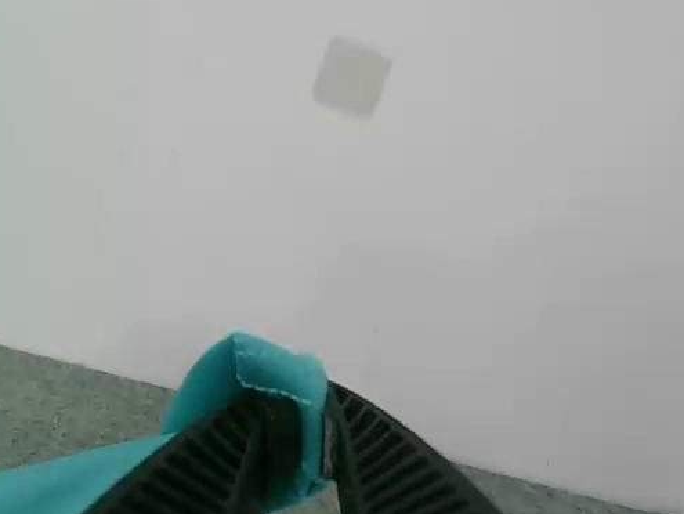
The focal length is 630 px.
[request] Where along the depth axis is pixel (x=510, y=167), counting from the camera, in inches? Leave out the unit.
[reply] 22.9
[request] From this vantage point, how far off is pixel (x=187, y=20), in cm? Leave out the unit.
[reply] 52.8
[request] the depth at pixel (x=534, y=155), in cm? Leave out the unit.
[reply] 57.7
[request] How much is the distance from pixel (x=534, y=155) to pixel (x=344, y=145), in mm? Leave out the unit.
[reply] 172
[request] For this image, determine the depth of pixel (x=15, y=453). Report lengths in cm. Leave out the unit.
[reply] 52.9
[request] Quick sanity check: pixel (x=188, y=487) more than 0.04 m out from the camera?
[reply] Yes.
